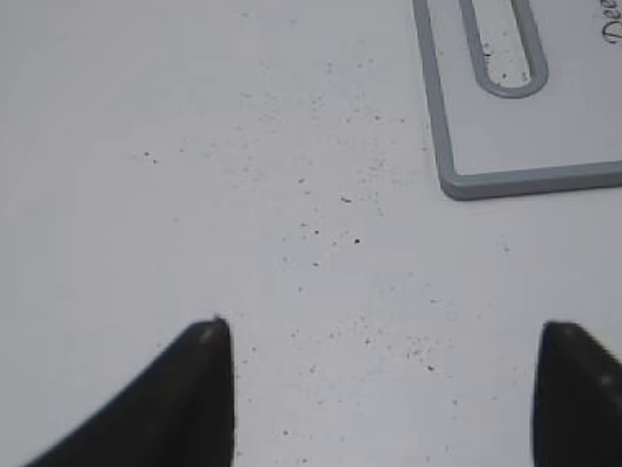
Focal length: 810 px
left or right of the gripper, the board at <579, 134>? right
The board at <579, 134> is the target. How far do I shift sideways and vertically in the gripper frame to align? 10.4 centimetres right, then 6.0 centimetres down
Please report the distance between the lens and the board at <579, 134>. 41.9 centimetres
